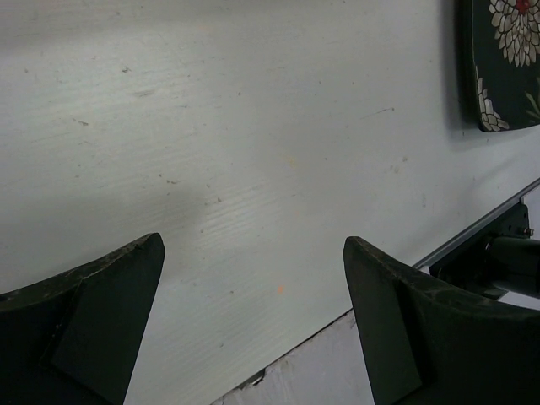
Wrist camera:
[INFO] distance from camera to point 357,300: 12.7cm
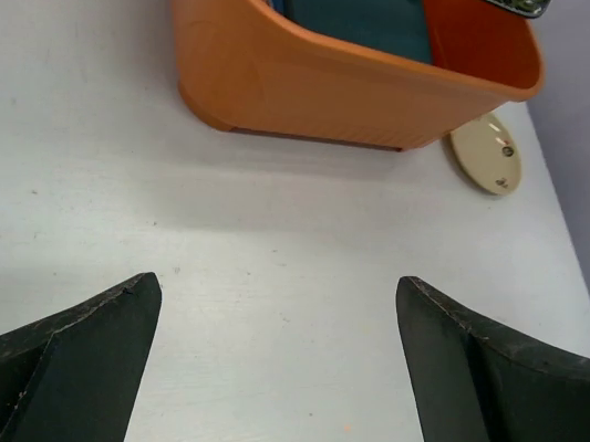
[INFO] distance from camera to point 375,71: 35.6cm
